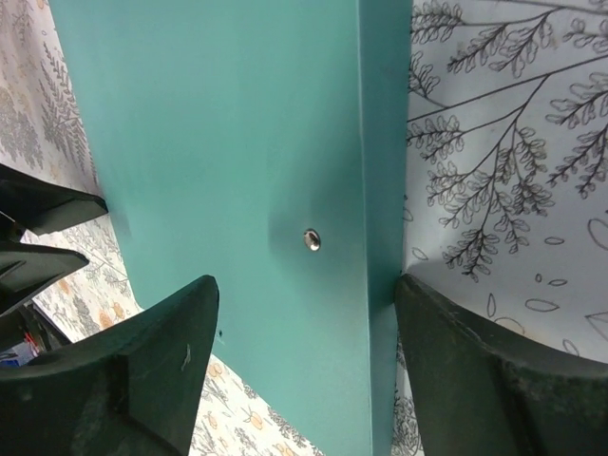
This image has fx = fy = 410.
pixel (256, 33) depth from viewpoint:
13 cm
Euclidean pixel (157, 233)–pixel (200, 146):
9 cm
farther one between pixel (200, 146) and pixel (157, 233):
pixel (157, 233)
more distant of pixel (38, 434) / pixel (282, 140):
pixel (282, 140)
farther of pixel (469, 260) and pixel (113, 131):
pixel (113, 131)
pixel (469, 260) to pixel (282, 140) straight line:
7 cm
